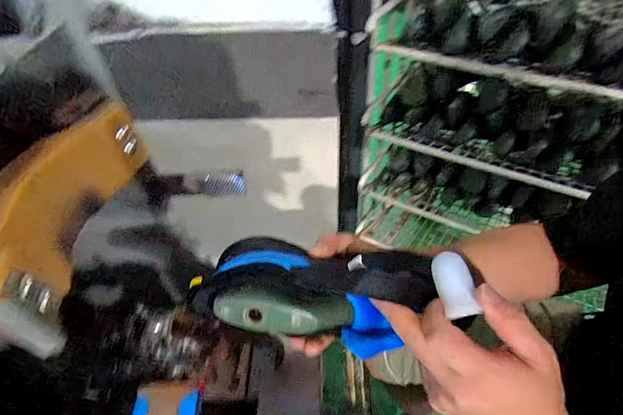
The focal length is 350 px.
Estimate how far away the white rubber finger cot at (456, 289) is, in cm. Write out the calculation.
Edges: (445, 250), (468, 317)
Actual size ≈ 5.5 cm
Size in the image = √((468 - 445)² + (317 - 250)²) = 71 px
Distance = focal length × actual size / size in the image = 350 × 5.5 / 71 = 27.1 cm
